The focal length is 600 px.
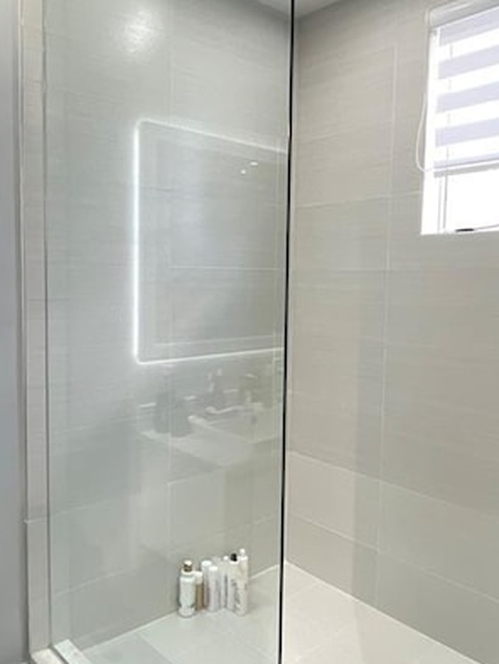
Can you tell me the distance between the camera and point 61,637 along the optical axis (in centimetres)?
208

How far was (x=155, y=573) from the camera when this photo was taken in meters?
2.18

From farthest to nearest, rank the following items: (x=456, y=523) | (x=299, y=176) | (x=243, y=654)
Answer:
(x=299, y=176)
(x=456, y=523)
(x=243, y=654)

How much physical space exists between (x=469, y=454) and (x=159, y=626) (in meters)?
1.26

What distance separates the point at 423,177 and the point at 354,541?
1512 millimetres

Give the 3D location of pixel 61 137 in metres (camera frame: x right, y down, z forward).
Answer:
(-0.62, -0.64, 1.94)

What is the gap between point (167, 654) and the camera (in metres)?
2.02

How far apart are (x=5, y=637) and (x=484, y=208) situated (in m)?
2.24

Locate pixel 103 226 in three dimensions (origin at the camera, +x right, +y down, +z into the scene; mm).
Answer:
(-488, -351, 1967)

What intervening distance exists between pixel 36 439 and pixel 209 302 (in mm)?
745

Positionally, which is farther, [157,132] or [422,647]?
[422,647]

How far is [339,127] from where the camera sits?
8.45 feet

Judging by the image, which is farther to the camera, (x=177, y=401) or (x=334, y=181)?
(x=334, y=181)

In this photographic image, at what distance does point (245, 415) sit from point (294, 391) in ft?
2.98

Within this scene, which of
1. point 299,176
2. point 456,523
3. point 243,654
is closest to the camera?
point 243,654

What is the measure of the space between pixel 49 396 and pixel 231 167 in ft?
3.20

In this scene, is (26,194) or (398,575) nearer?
(26,194)

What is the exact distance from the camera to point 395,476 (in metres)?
2.43

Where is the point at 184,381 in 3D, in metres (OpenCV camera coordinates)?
(-0.23, 0.17, 2.05)

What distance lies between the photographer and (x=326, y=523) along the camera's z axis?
8.91 ft

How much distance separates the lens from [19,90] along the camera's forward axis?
74.1 inches

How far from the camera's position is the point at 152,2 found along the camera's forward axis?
1873 mm

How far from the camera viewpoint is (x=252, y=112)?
188 centimetres
